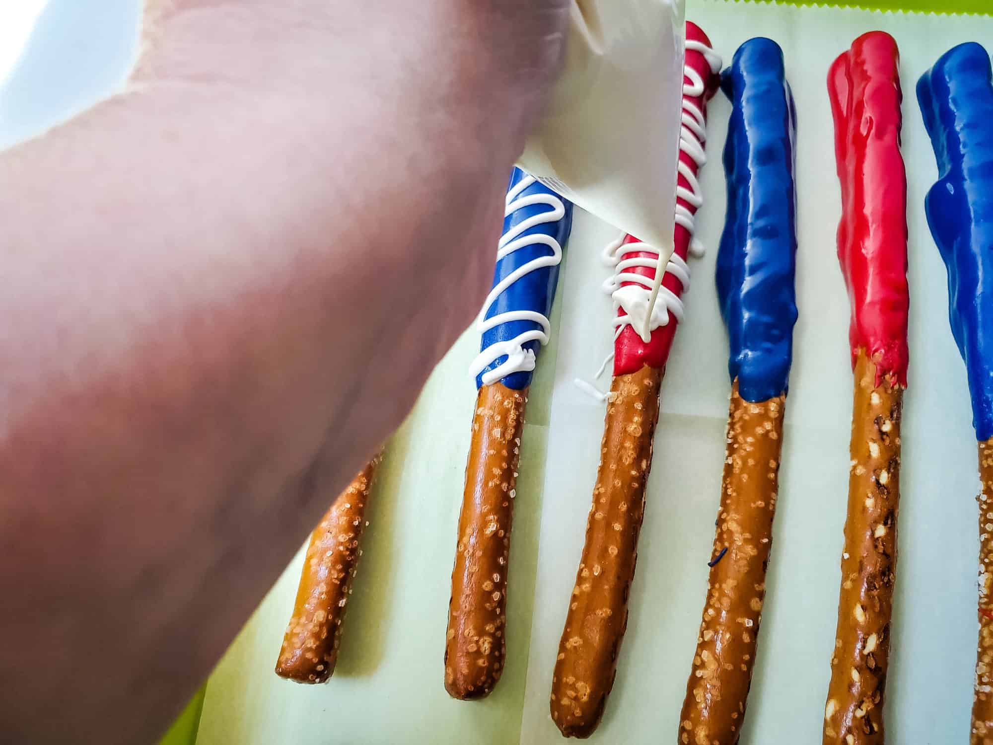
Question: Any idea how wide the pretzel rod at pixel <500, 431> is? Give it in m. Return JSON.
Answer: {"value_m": 0.013}

